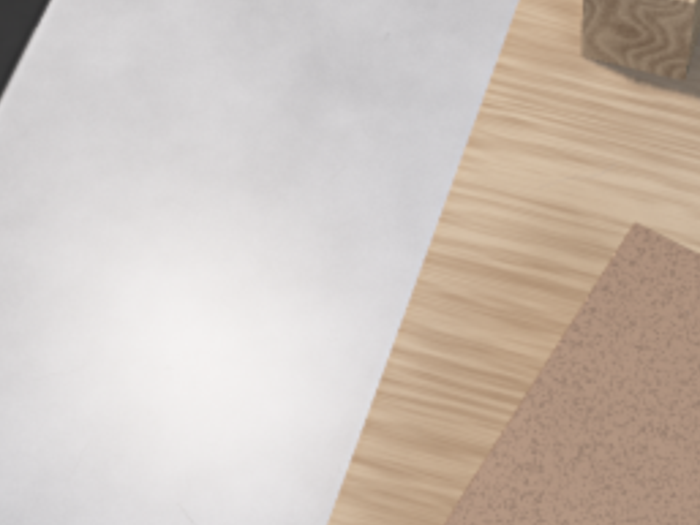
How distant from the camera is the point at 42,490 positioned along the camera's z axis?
1.571 feet

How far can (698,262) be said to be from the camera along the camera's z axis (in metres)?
0.428

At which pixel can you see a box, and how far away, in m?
[690, 512], 0.392 m

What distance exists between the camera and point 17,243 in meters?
0.522

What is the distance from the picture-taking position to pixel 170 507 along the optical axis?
0.471 meters

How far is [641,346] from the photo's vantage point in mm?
418

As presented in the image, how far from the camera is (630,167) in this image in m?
0.508
